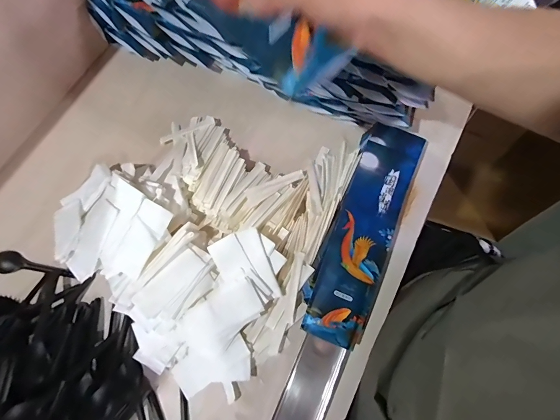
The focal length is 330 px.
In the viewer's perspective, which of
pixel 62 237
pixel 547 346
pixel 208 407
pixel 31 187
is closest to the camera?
pixel 547 346

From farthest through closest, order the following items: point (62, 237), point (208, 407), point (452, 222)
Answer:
point (452, 222), point (62, 237), point (208, 407)

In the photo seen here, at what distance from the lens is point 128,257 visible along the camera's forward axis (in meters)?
0.423

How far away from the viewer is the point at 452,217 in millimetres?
1011

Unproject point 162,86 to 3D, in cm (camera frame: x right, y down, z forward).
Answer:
(-20.5, -21.6, 57.3)

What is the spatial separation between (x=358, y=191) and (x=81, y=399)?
430 mm

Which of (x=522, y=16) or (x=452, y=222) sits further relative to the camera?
(x=452, y=222)

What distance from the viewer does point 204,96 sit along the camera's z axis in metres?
0.571

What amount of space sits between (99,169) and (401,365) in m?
0.474

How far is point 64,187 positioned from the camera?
51.5 centimetres

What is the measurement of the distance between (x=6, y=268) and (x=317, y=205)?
0.454 metres

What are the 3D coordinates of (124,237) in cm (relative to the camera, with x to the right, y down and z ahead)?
(-20.2, 3.6, 42.5)

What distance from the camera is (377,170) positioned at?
1.515 ft

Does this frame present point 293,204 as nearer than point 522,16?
No

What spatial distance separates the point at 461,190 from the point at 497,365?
3.134 ft

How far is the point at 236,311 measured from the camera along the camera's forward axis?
1.357 ft

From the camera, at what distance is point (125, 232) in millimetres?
426

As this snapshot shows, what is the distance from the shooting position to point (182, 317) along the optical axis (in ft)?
1.360

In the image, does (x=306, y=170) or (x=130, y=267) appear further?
(x=306, y=170)

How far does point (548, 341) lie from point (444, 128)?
369 mm

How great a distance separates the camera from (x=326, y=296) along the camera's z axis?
0.410 metres

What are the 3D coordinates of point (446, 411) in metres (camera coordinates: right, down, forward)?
(0.128, 0.155, 0.252)

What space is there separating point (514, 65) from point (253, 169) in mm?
323
